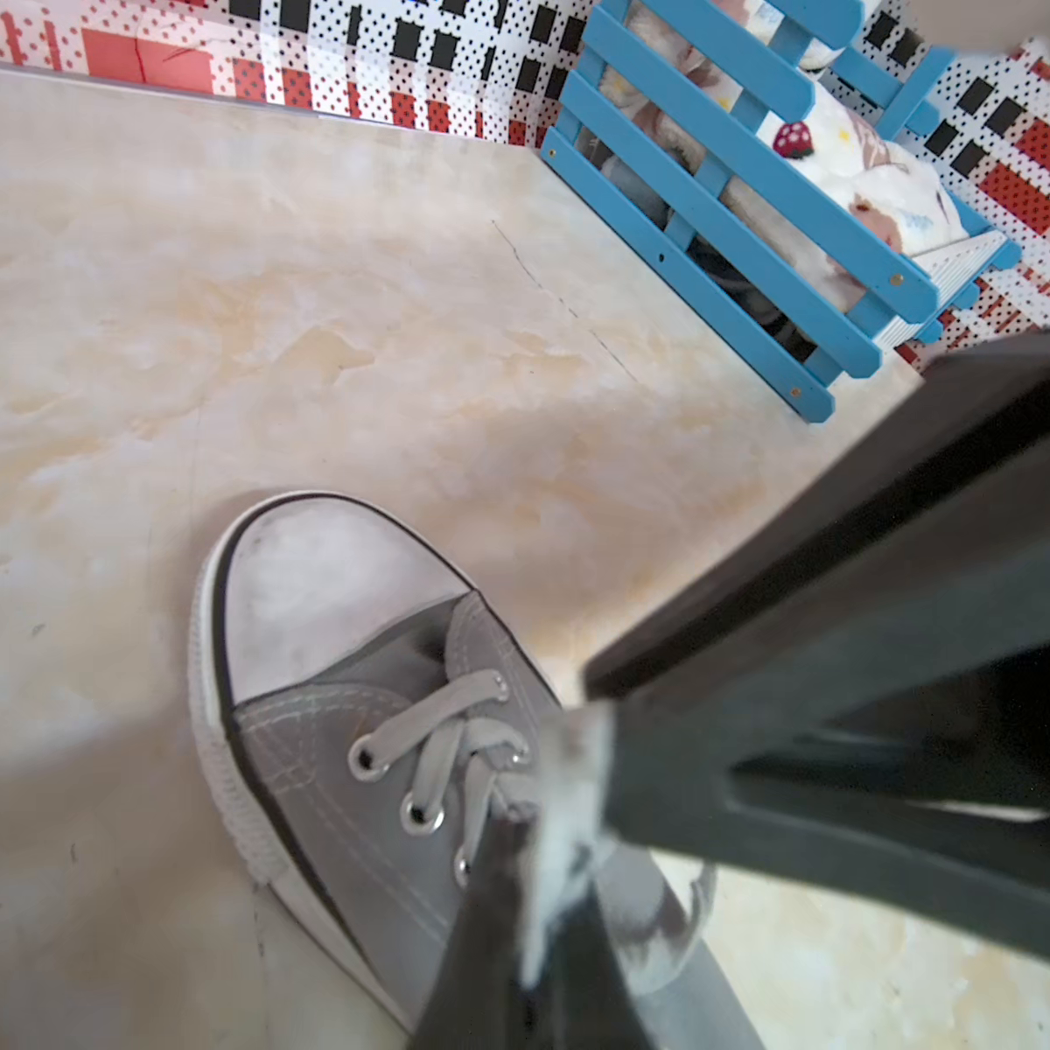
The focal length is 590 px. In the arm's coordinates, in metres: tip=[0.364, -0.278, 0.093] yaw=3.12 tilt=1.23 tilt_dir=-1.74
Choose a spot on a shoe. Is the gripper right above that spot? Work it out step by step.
Shoe: pixel (375, 702)
Spot straight below the gripper: (450, 906)
Error right in the picture ~ -0.023 m
Error up in the picture ~ 0.039 m
Picture right, in the arm's axes = (cos(yaw), sin(yaw)) = (cos(3.12), sin(3.12)) = (-1.000, 0.022)
Picture up, in the arm's axes = (-sin(yaw), cos(yaw)) = (-0.022, -1.000)
Move = error right * picture right + error up * picture up = -0.023 * (-1.000, 0.022) + 0.039 * (-0.022, -1.000) = (0.022, -0.040) m
Target = tip + move = (0.364, -0.278) + (0.022, -0.040) = (0.386, -0.318) m
Length of the move = sqrt(0.022**2 + (-0.040)**2) = 0.046 m
Lined up (within 0.02 m)? 0.046 >= 0.02, so no
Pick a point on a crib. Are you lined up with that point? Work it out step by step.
Crib: pixel (924, 286)
Spot straight below the gripper: (450, 906)
Error right in the picture ~ 0.231 m
Error up in the picture ~ 0.283 m
Picture right, in the arm's axes = (cos(yaw), sin(yaw)) = (cos(3.12), sin(3.12)) = (-1.000, 0.022)
Picture up, in the arm's axes = (-sin(yaw), cos(yaw)) = (-0.022, -1.000)
Move = error right * picture right + error up * picture up = 0.231 * (-1.000, 0.022) + 0.283 * (-0.022, -1.000) = (-0.237, -0.278) m
Target = tip + move = (0.364, -0.278) + (-0.237, -0.278) = (0.127, -0.556) m
Length of the move = sqrt((-0.237)**2 + (-0.278)**2) = 0.365 m
Lined up (within 0.02 m)? 0.365 >= 0.02, so no
